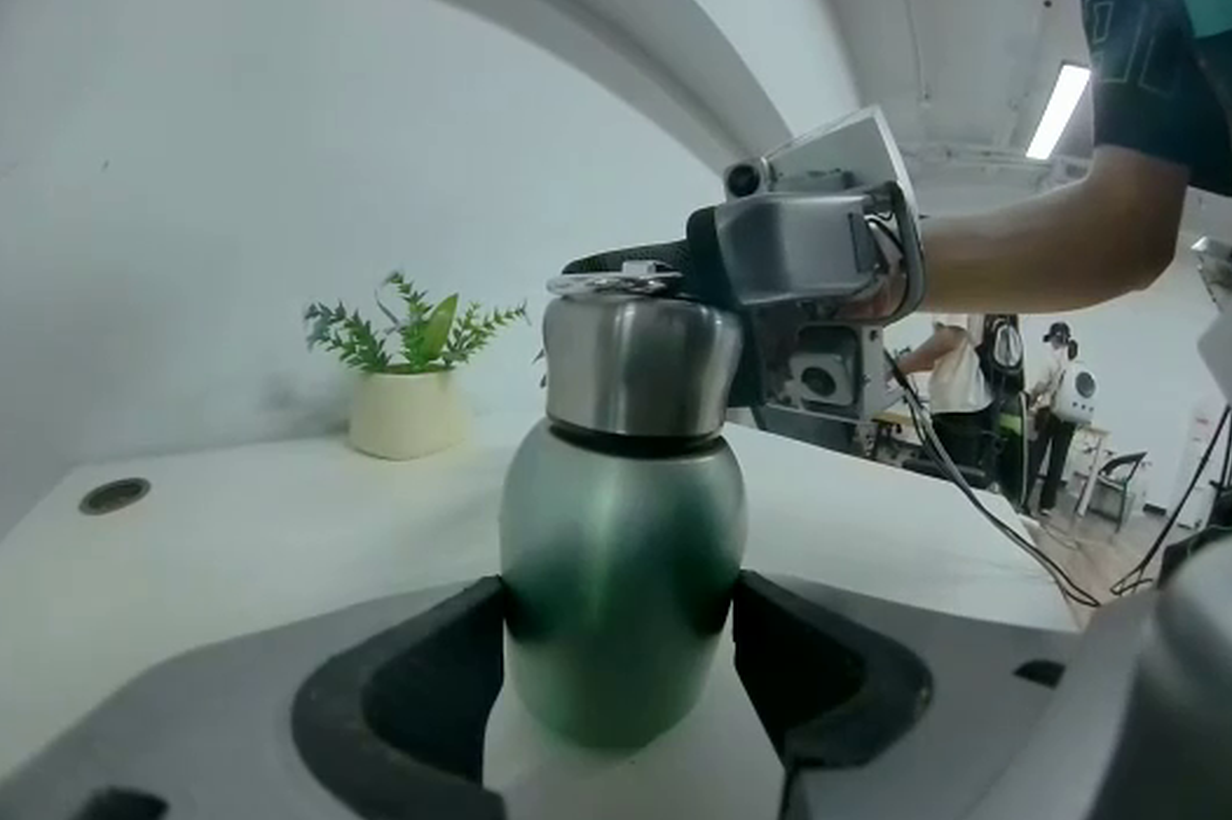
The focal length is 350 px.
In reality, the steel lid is 3 cm wide.
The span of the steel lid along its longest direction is 4 cm.
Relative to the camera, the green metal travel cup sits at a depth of 7 cm.
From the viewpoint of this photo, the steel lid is 7 cm away.
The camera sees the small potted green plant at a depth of 29 cm.
